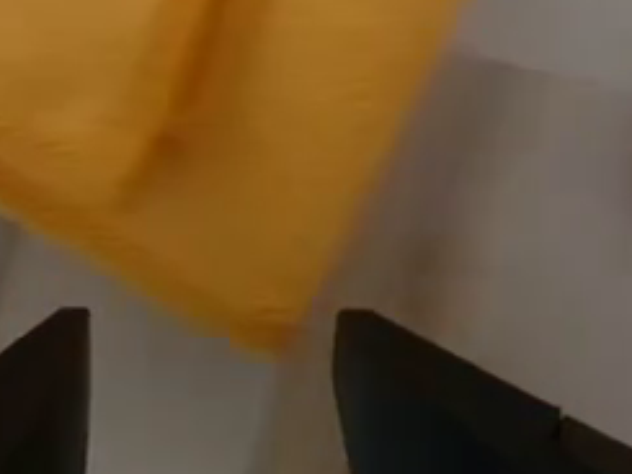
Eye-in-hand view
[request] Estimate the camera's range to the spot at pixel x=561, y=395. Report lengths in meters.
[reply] Roughly 0.128 m
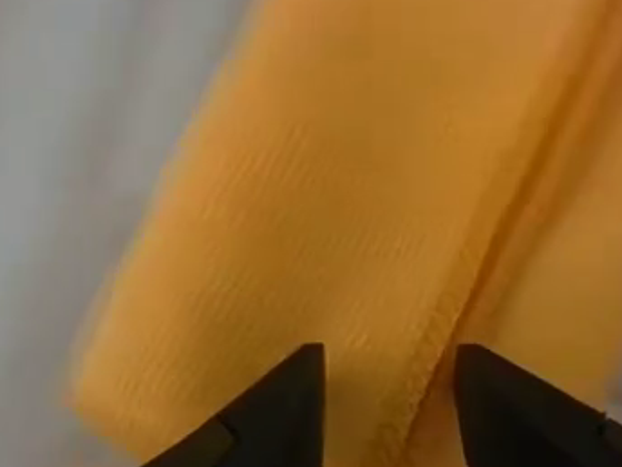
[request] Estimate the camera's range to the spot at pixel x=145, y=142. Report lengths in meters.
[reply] Roughly 0.164 m
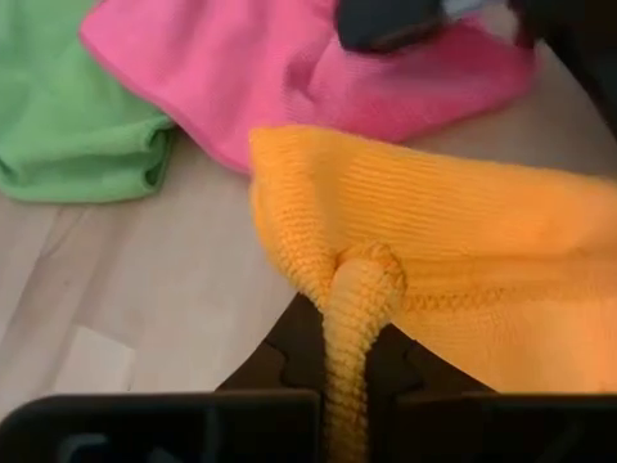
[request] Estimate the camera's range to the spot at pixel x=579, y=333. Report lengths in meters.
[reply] Roughly 0.141 m
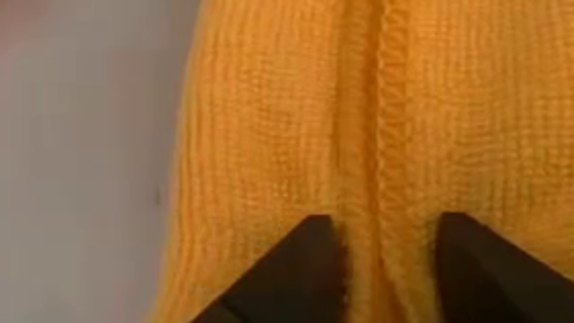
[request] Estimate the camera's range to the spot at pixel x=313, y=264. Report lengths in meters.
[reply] Roughly 0.086 m
